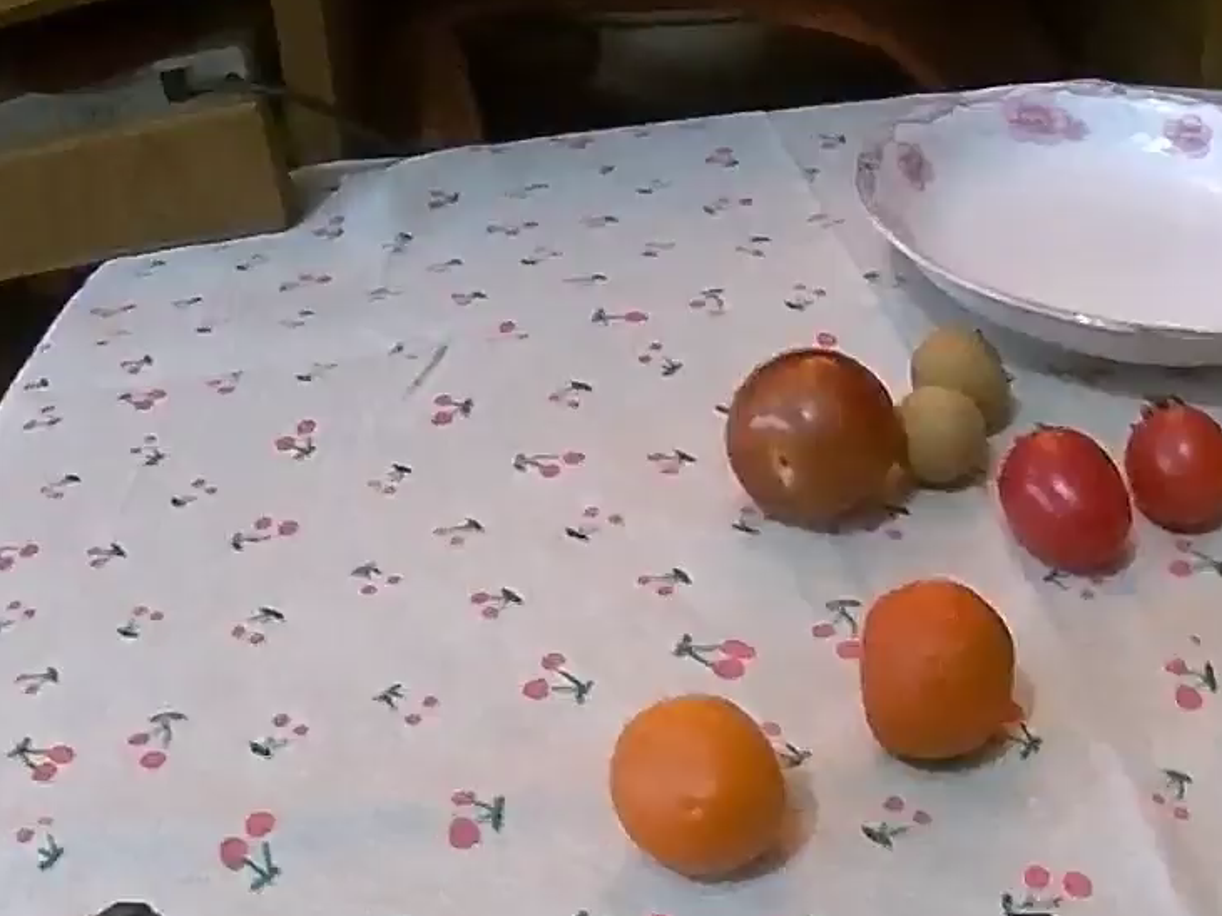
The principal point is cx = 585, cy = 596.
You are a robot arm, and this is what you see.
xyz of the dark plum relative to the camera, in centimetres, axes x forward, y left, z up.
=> [29.1, -5.5, 4.5]
